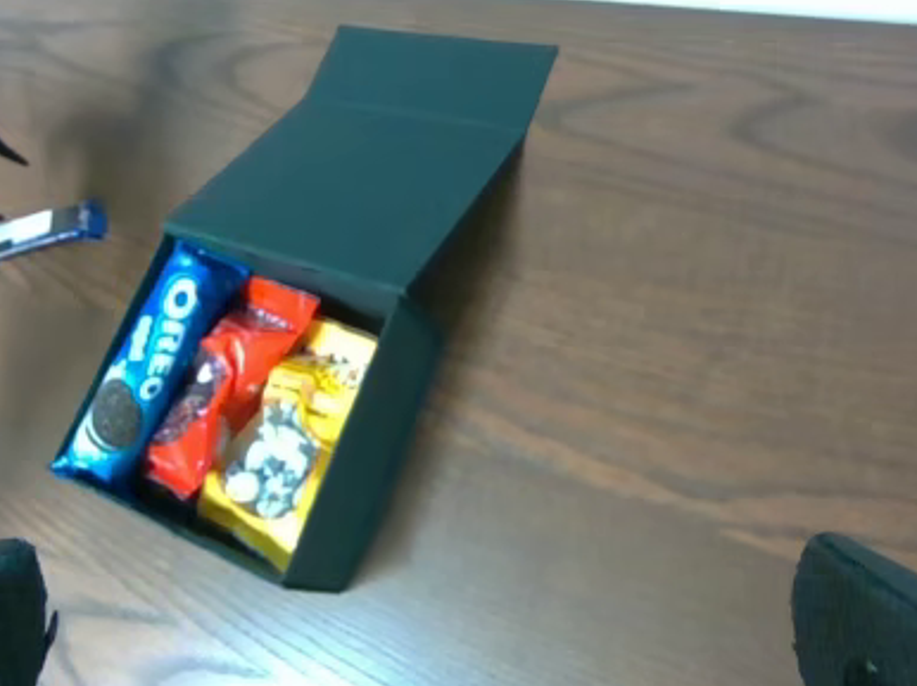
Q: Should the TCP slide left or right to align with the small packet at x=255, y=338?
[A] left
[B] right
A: [A] left
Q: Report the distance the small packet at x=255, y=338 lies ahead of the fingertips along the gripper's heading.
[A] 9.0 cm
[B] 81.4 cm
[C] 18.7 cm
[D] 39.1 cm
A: [D] 39.1 cm
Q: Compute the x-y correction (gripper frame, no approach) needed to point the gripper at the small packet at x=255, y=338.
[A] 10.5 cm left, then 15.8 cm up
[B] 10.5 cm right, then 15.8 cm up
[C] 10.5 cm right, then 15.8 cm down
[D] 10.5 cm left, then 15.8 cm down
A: [D] 10.5 cm left, then 15.8 cm down
